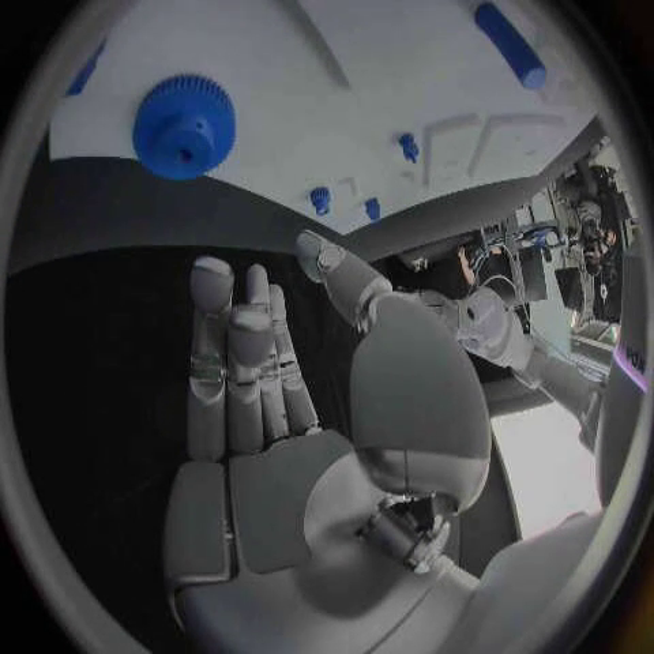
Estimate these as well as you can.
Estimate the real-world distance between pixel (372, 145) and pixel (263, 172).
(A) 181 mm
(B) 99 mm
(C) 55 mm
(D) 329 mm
B

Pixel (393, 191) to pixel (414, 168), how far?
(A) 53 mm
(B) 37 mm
A

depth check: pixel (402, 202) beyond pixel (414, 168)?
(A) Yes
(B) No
A

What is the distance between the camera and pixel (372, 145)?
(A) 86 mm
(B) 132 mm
B

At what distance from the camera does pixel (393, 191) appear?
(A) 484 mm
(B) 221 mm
B

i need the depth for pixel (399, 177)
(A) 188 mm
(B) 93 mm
A

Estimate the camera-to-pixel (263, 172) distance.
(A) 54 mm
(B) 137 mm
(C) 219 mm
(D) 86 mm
B

